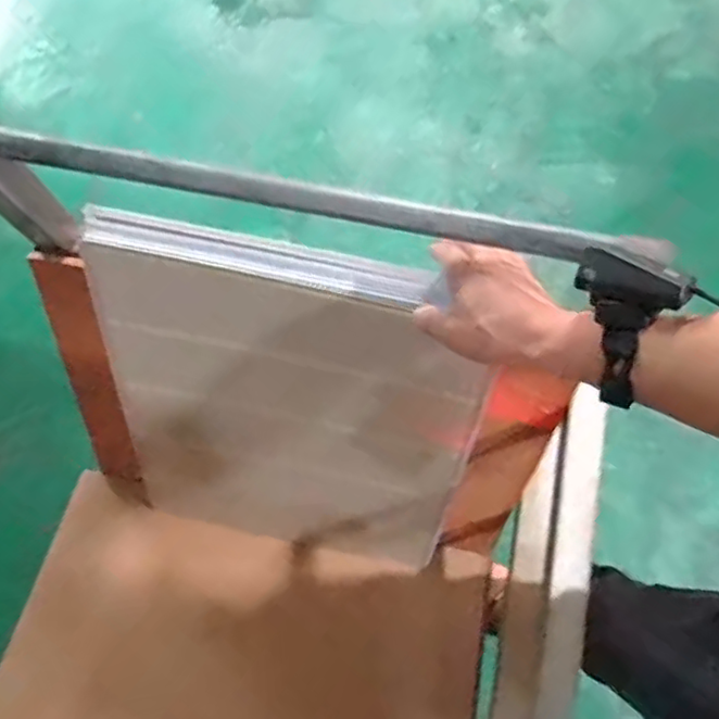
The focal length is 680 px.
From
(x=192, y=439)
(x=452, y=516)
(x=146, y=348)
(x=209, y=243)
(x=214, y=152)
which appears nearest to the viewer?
(x=209, y=243)

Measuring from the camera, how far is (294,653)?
935mm

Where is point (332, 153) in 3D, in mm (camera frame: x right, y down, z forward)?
(-61, -474, 1556)

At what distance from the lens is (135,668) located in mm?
909

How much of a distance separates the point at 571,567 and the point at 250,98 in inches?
50.46

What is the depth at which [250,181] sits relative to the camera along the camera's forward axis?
0.537 meters

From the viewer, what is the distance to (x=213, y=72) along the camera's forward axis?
5.144 feet

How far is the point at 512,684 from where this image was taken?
0.806m

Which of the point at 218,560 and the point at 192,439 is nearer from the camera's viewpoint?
the point at 192,439

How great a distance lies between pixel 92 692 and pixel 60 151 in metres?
0.702

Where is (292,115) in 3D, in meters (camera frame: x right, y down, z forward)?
(-0.154, -0.563, 1.560)

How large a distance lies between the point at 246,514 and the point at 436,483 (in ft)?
0.998

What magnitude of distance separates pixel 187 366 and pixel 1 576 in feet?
2.903

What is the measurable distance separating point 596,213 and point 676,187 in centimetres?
18.6

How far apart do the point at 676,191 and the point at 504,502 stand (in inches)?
40.51

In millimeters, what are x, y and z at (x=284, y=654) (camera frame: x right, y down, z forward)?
(-104, 408, 935)

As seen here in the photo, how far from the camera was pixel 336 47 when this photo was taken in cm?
158.3

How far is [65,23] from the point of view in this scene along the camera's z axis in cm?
168.4

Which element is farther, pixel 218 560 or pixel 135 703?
pixel 218 560

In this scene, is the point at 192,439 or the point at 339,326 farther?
the point at 192,439

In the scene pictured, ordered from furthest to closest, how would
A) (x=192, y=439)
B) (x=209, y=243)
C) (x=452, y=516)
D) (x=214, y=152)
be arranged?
(x=214, y=152) → (x=452, y=516) → (x=192, y=439) → (x=209, y=243)

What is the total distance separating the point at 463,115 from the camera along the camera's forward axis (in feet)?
5.121

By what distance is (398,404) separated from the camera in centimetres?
74.2
